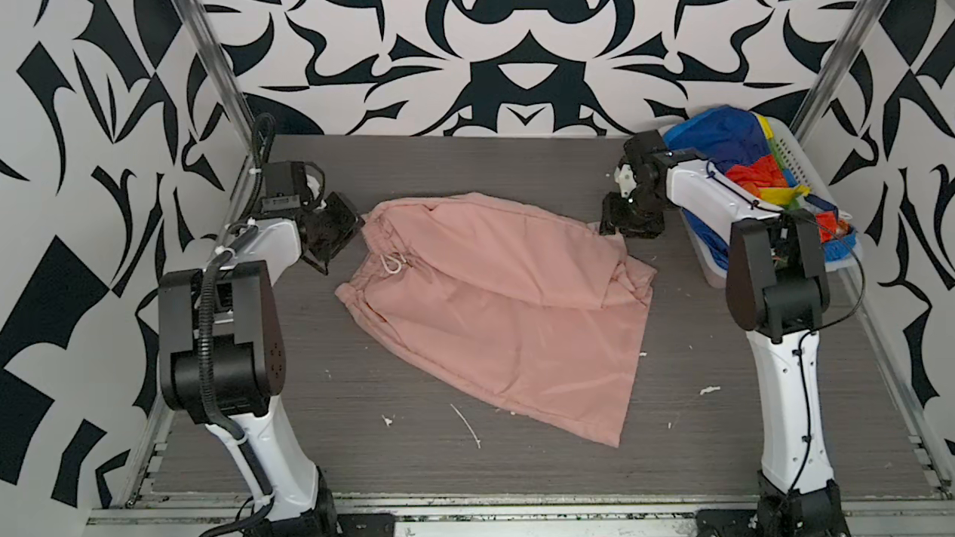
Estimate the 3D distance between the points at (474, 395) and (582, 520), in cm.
22.6
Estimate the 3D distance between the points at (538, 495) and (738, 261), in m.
0.440
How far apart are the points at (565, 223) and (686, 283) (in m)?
0.238
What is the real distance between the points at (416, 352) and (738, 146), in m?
0.717
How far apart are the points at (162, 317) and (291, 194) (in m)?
0.304
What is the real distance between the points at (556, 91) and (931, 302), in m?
0.742
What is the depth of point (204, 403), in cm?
46.1
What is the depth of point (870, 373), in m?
0.934
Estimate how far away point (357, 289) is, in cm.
97.3
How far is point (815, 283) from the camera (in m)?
0.642
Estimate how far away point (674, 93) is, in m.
1.209
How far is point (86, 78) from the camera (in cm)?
78.9
